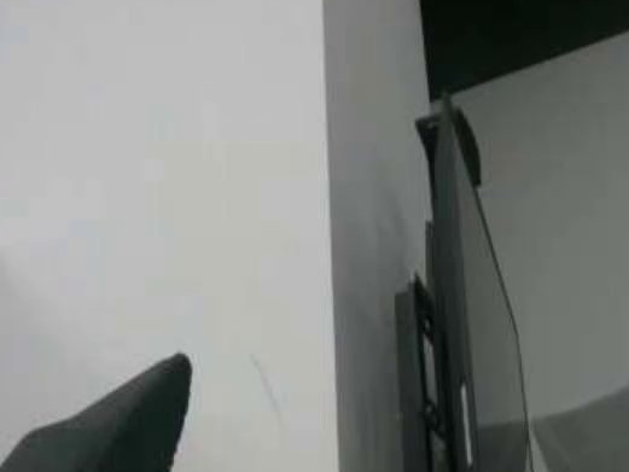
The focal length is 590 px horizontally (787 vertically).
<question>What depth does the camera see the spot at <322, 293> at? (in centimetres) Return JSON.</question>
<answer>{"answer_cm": 89.7}</answer>
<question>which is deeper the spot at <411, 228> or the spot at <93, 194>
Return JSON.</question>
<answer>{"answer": "spot at <411, 228>"}</answer>
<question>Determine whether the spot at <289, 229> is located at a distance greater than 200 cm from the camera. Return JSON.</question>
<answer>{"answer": false}</answer>
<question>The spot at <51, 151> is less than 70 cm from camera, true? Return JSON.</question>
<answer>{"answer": false}</answer>
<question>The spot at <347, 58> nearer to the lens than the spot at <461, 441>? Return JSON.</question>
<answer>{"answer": false}</answer>
